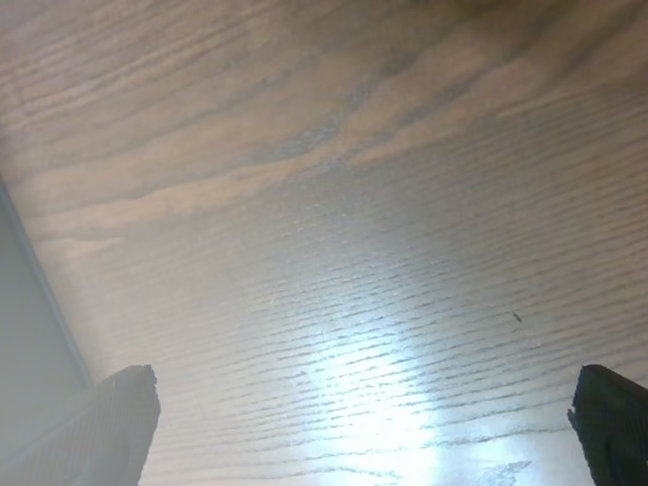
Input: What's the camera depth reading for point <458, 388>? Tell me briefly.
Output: Approximately 23.1 cm.
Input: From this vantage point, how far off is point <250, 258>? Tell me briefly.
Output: The camera is 24.6 cm from point <250, 258>.
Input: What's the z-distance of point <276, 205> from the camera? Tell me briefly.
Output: It's roughly 23.5 cm from the lens.
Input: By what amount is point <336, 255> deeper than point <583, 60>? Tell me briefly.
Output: By about 4.8 cm.
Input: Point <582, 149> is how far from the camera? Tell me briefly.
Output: It's about 19.2 cm away.
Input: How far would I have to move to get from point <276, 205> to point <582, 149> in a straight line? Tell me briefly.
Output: 15.3 cm
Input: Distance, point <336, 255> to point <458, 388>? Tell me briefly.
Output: The distance is about 9.7 cm.
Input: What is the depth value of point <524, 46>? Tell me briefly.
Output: Maybe 18.9 cm.
